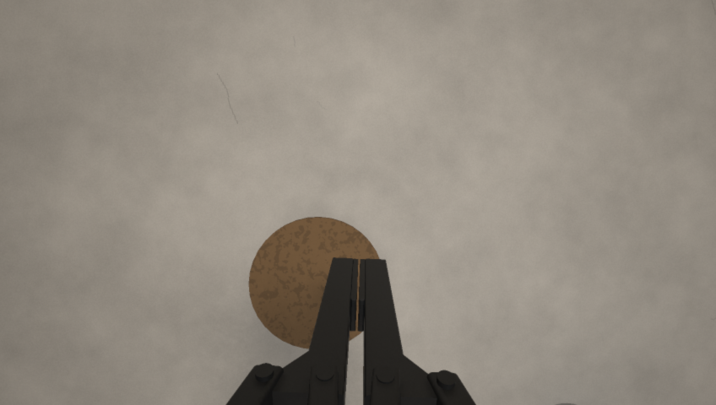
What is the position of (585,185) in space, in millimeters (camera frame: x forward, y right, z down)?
(238, 157, -12)

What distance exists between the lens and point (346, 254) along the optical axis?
0.750 ft

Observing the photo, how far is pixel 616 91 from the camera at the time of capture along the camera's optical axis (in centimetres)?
23.4

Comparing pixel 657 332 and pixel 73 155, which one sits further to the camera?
pixel 657 332

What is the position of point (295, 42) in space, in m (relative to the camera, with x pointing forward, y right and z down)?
(0.219, -0.040, -0.102)

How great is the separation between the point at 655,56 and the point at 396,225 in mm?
209

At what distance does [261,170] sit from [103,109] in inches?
4.08

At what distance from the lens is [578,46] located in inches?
9.05

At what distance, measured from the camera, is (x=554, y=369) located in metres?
0.249

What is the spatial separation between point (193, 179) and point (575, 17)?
272 mm

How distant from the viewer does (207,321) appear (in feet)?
0.758

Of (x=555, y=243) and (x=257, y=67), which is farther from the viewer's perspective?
(x=555, y=243)

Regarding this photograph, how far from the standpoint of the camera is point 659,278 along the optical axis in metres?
0.248

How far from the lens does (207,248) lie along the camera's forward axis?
0.744 ft

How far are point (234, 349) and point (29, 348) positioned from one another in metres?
0.132

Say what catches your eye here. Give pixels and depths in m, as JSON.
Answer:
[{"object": "coaster", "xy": [301, 274], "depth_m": 0.228}]

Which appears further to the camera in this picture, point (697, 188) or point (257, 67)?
point (697, 188)

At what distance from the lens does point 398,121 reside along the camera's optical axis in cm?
22.7
